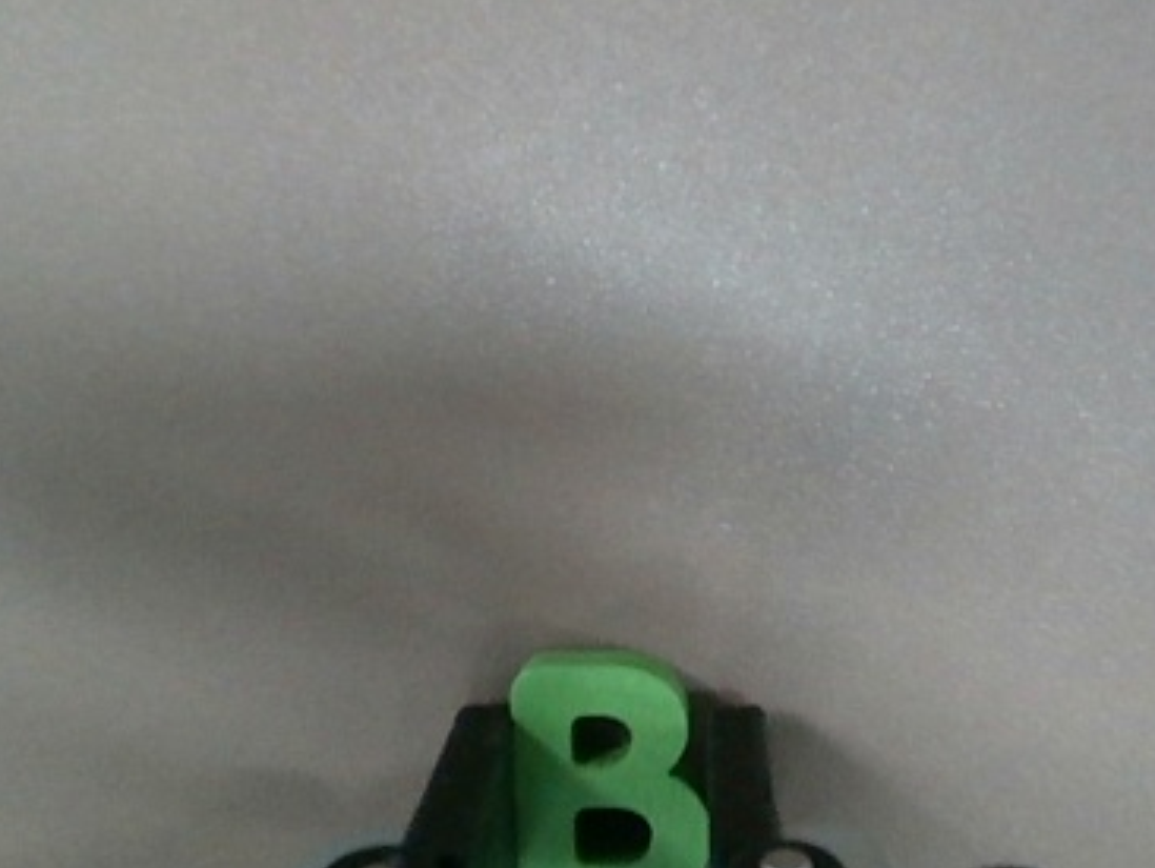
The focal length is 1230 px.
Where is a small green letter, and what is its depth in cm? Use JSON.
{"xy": [610, 831], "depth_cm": 14.7}
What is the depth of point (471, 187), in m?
0.158
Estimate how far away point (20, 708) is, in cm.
15.3
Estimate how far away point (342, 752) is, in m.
0.155
